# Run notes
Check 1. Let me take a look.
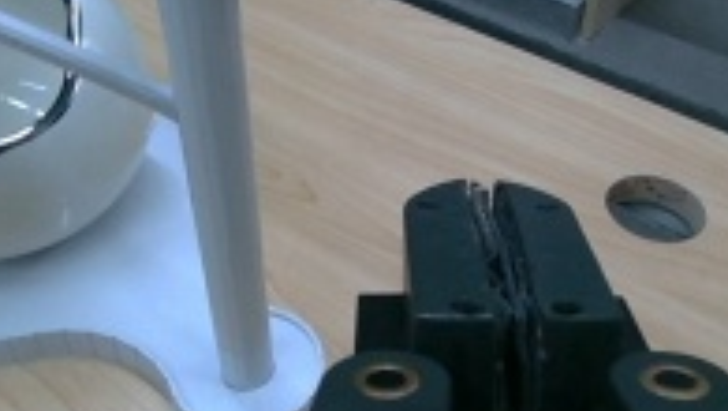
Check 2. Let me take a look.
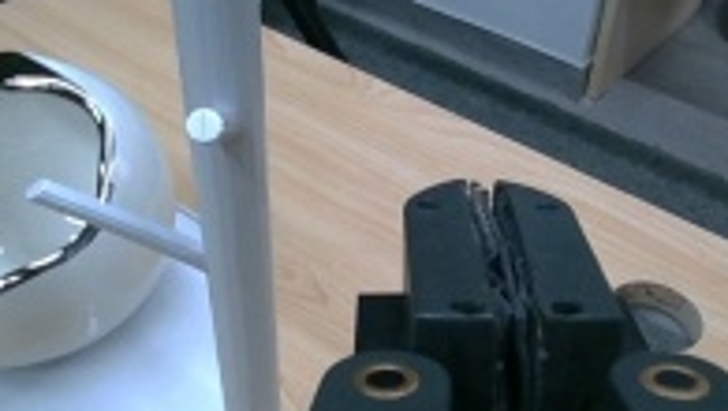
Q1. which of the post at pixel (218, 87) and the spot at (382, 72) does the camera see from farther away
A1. The spot at (382, 72).

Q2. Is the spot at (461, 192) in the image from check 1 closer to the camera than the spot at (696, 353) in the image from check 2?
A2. Yes.

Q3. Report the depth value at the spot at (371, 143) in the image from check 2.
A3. 0.526 m.

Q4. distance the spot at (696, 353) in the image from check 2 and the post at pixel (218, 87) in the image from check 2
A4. 0.300 m.

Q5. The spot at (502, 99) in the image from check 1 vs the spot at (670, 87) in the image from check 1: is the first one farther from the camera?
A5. No.

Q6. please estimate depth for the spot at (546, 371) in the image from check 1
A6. 0.078 m.

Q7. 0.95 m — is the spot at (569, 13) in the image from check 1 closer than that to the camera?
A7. No.

